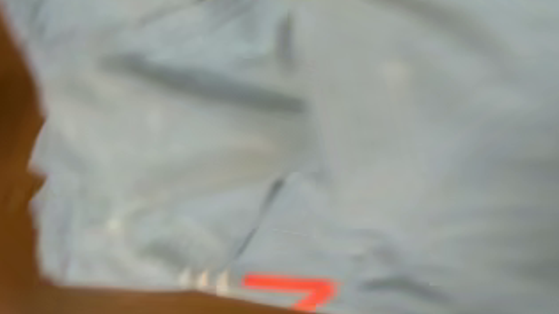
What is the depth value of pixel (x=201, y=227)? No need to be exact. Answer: Somewhere near 337 millimeters.
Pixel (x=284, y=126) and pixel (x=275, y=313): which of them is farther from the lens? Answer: The farther one is pixel (x=275, y=313).
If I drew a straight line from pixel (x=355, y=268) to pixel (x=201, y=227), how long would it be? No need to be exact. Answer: roughly 99 millimeters
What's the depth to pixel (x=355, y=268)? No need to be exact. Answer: It's about 286 millimeters away.
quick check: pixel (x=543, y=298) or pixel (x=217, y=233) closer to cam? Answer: Pixel (x=543, y=298) is closer to the camera.
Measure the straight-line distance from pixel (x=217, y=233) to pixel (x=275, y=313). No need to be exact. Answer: The distance is about 57 millimeters.
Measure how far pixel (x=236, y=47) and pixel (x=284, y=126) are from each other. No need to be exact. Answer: roughly 51 millimeters
